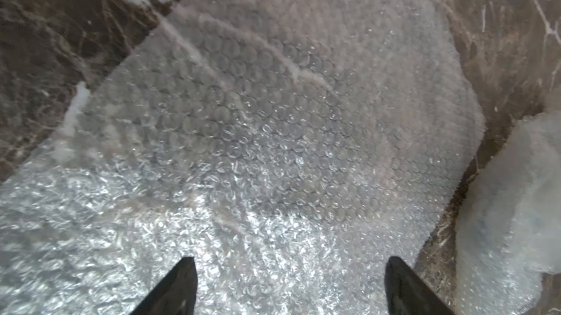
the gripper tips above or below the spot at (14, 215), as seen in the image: below
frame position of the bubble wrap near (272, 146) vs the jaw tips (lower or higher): higher
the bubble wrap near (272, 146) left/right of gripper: left
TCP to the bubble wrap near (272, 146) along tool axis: 8.9 cm
